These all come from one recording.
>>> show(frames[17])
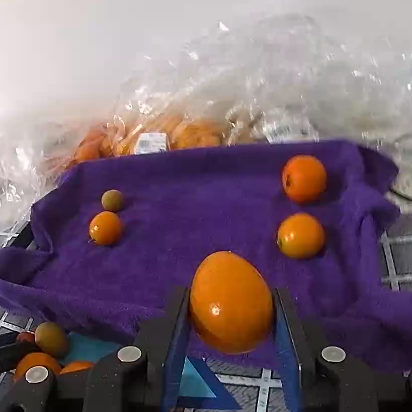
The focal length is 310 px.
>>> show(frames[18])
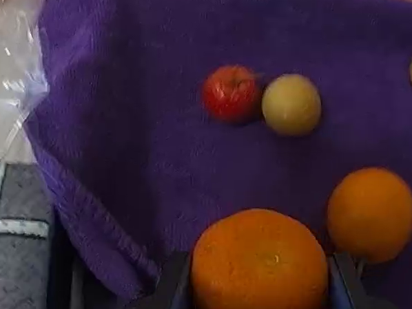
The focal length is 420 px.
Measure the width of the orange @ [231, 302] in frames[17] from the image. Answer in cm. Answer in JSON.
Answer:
{"value_cm": 2.9}
